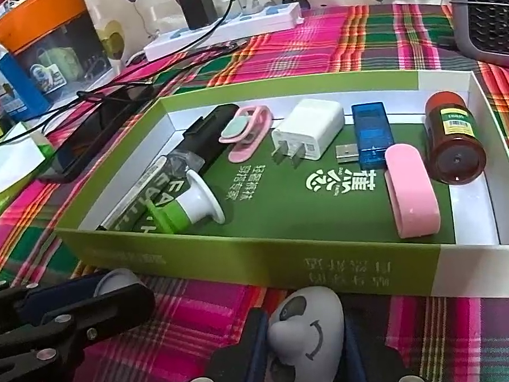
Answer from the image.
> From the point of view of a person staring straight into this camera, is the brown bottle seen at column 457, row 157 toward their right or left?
Left.
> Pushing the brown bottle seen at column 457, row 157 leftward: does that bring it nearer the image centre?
Yes.
